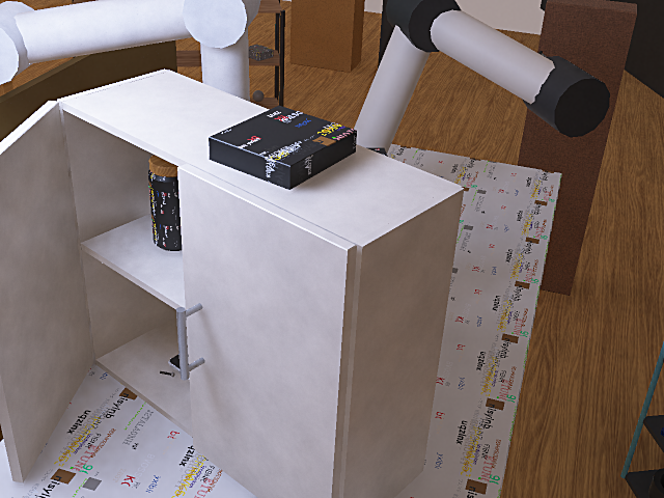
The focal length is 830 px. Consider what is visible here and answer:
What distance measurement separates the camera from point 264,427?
39.64 inches

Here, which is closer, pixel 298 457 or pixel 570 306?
pixel 298 457

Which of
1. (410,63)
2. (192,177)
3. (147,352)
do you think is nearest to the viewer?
(192,177)

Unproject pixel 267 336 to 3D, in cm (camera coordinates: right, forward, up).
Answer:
(-7.3, 93.1, -9.9)

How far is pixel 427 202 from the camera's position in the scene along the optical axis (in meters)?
0.877

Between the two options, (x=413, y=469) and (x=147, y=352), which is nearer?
(x=413, y=469)

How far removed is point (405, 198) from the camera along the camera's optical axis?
884 mm

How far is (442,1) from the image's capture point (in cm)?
148.4

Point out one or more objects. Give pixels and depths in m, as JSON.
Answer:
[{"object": "box", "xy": [282, 146], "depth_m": 0.913}]

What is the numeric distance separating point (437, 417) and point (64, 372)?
0.546 metres

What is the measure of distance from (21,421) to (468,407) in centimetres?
63.4

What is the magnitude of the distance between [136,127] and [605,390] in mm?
1773

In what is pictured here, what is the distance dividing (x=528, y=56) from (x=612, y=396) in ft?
4.108

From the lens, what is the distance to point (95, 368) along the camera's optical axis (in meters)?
1.288

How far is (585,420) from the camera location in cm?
224.5

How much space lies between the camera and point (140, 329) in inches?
52.81

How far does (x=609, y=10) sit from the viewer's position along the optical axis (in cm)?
228.5

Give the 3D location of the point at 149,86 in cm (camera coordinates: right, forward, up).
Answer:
(-24.9, 113.0, 22.2)
